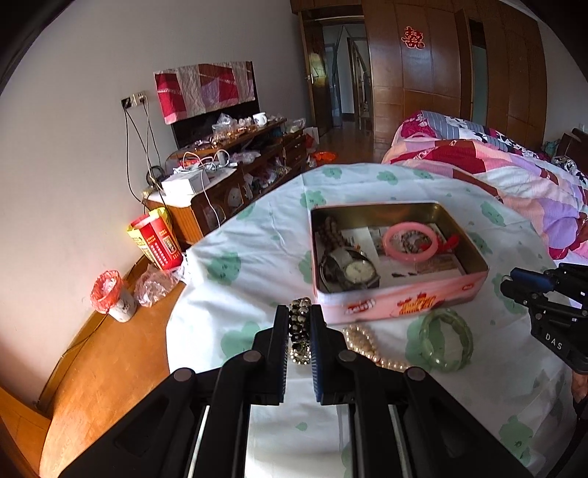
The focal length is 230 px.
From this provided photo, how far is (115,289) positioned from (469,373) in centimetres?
129.2

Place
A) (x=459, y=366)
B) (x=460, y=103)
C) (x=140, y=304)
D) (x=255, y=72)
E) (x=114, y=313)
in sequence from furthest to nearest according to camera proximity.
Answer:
(x=460, y=103) → (x=255, y=72) → (x=140, y=304) → (x=114, y=313) → (x=459, y=366)

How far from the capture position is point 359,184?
43.0 centimetres

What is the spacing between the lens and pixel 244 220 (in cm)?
36.9

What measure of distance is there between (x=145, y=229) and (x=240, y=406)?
128.0 centimetres

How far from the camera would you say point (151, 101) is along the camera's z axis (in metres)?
0.94

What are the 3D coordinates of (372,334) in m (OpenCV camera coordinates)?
(0.076, 0.081, 0.205)

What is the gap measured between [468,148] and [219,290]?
38.77 inches

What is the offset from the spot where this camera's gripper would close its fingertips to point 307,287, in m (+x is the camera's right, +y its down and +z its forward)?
(0.013, 0.005, 0.129)

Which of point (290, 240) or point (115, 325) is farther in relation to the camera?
point (115, 325)

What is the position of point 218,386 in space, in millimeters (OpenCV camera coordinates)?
(-24, 40, 57)

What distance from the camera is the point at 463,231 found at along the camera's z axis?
23.2 centimetres

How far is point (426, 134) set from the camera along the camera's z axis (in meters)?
1.04

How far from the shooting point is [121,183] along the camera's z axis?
97.7 centimetres

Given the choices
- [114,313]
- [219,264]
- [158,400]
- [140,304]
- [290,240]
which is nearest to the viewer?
[158,400]

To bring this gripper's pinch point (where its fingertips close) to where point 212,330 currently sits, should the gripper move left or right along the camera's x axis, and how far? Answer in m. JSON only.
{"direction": "left", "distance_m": 0.086}

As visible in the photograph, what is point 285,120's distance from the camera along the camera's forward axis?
5.223 ft

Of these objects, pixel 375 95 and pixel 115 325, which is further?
pixel 375 95

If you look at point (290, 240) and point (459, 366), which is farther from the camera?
point (290, 240)

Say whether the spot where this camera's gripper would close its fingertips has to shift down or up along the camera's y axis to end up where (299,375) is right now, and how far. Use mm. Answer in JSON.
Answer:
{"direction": "down", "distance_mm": 70}

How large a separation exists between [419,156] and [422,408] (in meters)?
0.97

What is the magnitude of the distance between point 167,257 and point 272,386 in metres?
1.32

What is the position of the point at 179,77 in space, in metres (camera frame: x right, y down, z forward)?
(-0.697, -1.055, 0.907)

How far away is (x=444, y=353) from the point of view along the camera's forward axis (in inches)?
6.76

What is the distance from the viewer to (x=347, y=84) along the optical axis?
3.82 m

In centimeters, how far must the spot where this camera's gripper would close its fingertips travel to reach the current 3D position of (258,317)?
10.2

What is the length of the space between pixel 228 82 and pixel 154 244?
1256mm
